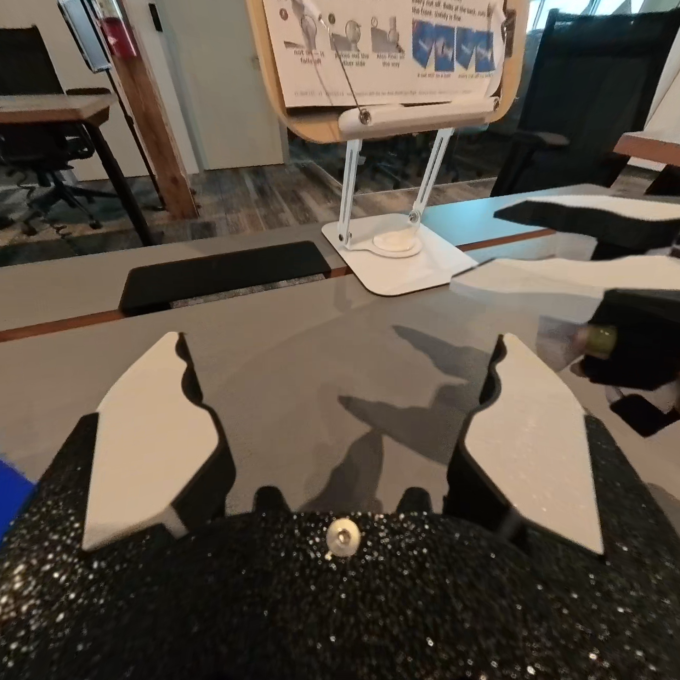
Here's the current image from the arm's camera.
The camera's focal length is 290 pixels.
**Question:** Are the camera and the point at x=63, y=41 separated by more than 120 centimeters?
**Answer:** Yep.

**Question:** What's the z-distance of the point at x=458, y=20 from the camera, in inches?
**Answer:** ~11.4 inches.

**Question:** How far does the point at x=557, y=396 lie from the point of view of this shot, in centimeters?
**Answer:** ~8.5 centimeters.

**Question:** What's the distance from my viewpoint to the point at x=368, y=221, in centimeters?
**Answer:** ~48.9 centimeters.

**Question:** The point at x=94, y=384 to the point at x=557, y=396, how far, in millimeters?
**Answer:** ~324 millimeters.

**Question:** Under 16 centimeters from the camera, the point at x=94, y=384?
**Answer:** Nope.

